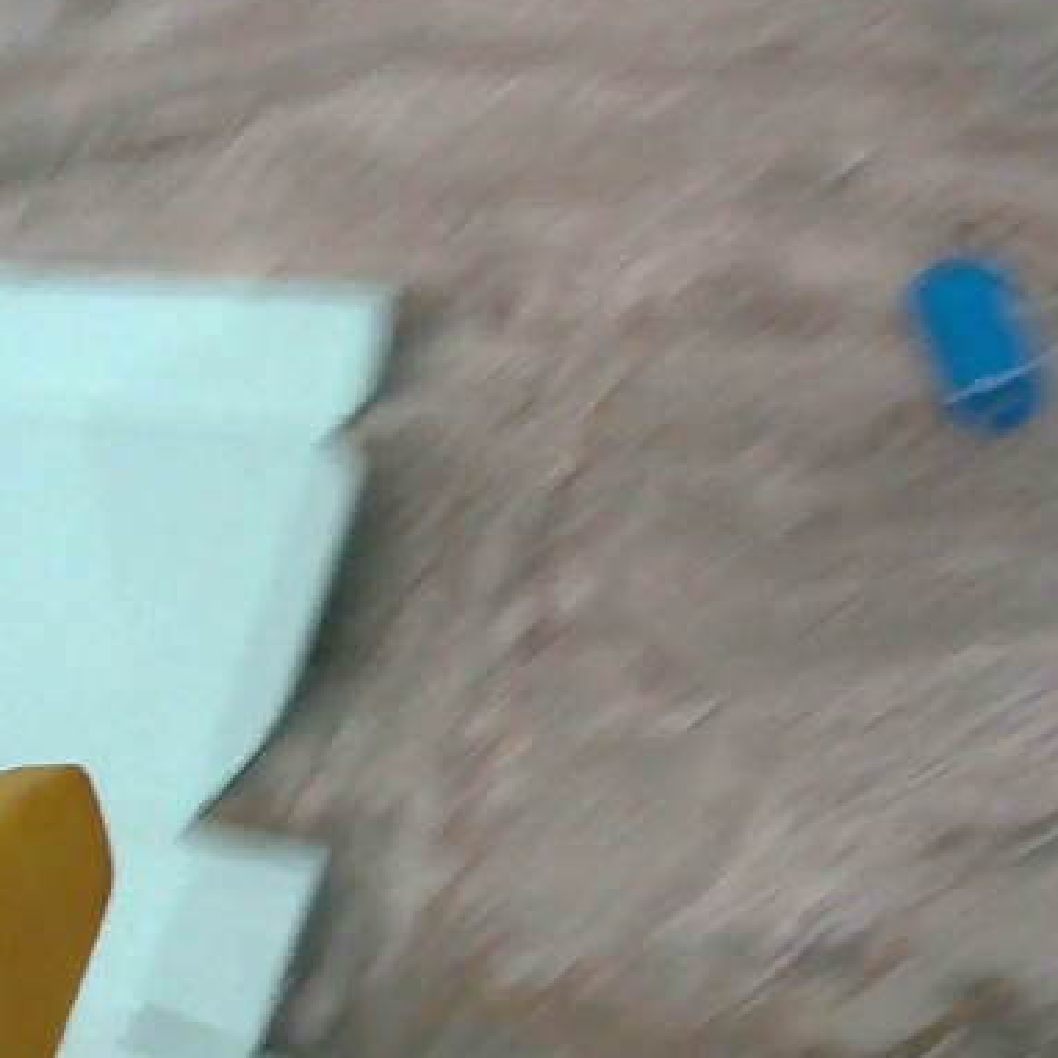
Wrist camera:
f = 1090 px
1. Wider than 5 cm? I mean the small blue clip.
no
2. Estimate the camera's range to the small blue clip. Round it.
26 cm
